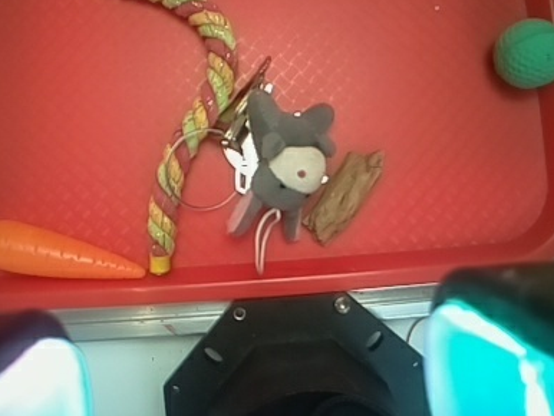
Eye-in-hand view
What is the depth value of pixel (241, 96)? approximately 29.5 cm
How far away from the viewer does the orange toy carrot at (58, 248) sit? approximately 28.1 cm
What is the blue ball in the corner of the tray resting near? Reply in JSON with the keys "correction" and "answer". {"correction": "The ball is green, not blue.", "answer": "It is near the right edge of the tray."}
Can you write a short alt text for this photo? A grey plush animal keychain lies among other small objects in a red tray, seen from above a gripper.
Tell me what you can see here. I see a red tray holding a twisted multicoloured rope, an orange carrot, a grey plush animal with a metal clasp and ring, a brown piece that looks like wood or bark, and a green ball, with parts of my gripper at the bottom.
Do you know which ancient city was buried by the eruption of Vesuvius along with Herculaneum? Pompeii
